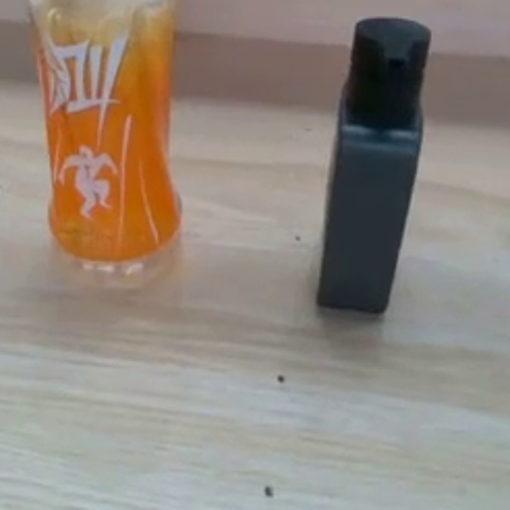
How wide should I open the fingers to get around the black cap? About 26 mm, judging by the image.
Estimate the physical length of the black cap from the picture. 42 mm, roughly.
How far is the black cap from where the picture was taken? Its depth is about 248 mm.
